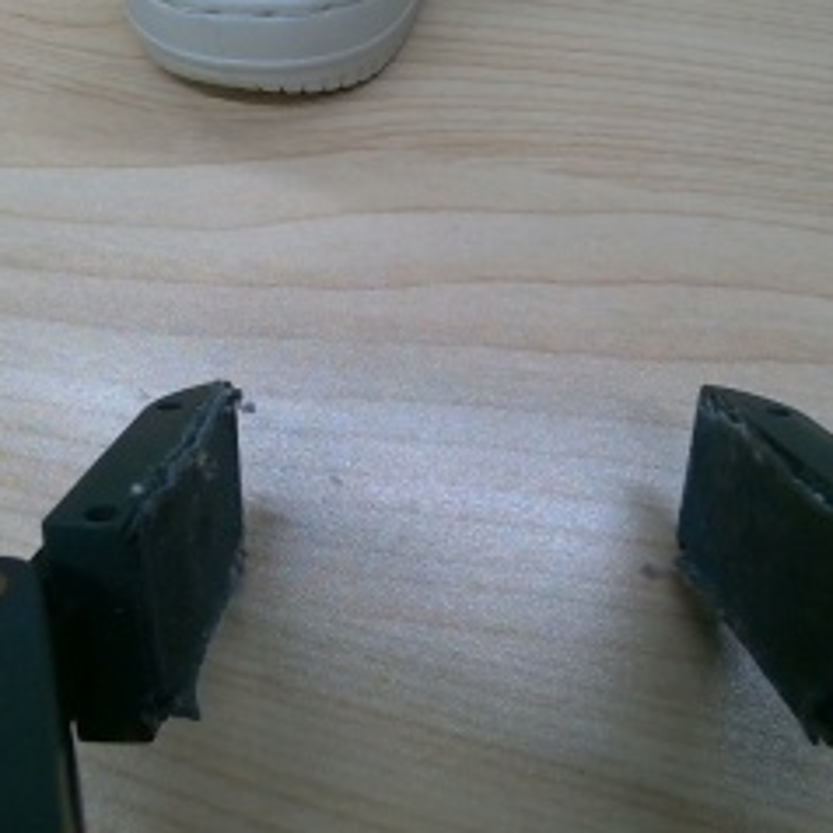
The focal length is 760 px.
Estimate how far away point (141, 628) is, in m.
0.06
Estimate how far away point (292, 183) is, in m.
0.14
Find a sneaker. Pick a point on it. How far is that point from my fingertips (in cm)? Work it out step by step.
Where the fingertips would meet: at (461, 456), depth: about 11.2 cm
Sneaker: at (250, 40), depth: about 13.7 cm
Forward = object depth - fingertip depth = 13.7 - 11.2 = 2.5 cm
Right of the fingertips: about -3.6 cm
Down from the fingertips: about -7.4 cm
Straight-line distance = sqrt(forward^2 + right^2 + down^2) = sqrt(2.5^2 + (-3.6)^2 + (-7.4)^2) = 8.6 cm
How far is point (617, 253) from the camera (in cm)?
13.2
